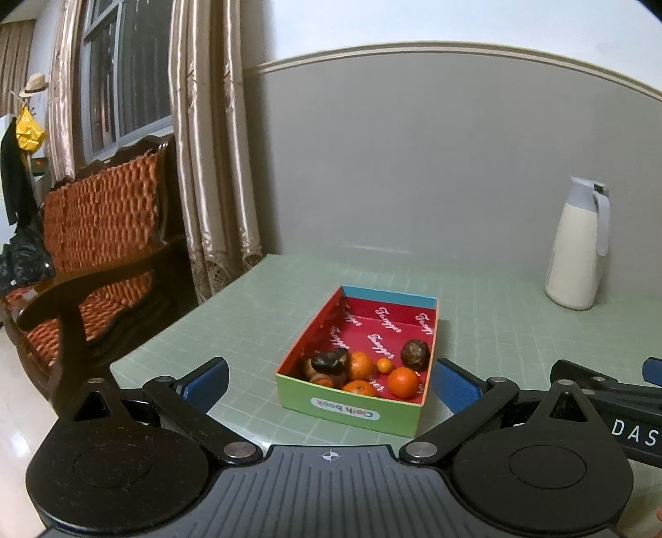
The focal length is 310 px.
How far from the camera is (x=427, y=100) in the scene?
1.905ft

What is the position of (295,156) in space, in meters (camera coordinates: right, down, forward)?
(-0.091, -0.342, 0.765)

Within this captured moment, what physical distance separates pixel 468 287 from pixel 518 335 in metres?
0.187

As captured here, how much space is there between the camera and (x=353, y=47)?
581 millimetres

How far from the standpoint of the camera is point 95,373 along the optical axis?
1.968ft

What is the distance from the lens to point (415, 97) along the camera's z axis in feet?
1.932

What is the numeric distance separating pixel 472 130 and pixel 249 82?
0.612 metres

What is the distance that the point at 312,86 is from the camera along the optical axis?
66.8 centimetres

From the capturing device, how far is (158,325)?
0.814 metres

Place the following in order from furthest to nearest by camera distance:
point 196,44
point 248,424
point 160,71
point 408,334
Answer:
point 160,71
point 196,44
point 408,334
point 248,424

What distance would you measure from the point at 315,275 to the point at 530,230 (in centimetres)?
51.7

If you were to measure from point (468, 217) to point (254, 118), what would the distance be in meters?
0.624

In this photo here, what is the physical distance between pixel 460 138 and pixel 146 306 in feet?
3.106

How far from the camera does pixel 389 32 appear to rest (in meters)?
0.545

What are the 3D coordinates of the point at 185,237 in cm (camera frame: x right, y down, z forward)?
(-39.8, -13.4, 78.8)

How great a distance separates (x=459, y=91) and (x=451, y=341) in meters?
0.532

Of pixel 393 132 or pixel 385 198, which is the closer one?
pixel 393 132

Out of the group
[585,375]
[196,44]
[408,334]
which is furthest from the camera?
[196,44]

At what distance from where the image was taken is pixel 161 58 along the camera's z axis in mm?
997

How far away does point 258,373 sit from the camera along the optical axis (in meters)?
0.413

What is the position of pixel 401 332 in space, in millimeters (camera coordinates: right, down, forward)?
(115, 76, 489)

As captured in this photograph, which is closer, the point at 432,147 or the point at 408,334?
the point at 408,334

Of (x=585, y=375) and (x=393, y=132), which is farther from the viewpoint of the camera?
(x=393, y=132)
